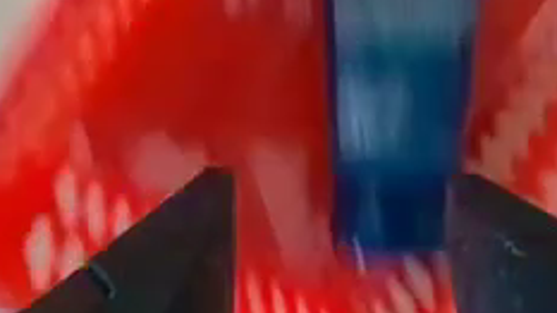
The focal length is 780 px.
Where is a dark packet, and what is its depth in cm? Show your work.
Location: (400, 20)
Endpoints: (326, 41), (474, 41)
Apparent size = 474 - 326 = 148 px
Actual size: about 3.0 cm
Distance from the camera = focal length * actual size / apparent size = 780 * 3.0 / 148 = 15.8 cm
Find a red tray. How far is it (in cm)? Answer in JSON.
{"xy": [211, 20], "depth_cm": 17.8}
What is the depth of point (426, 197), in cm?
16.4
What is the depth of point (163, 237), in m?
0.080
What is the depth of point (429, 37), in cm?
15.7
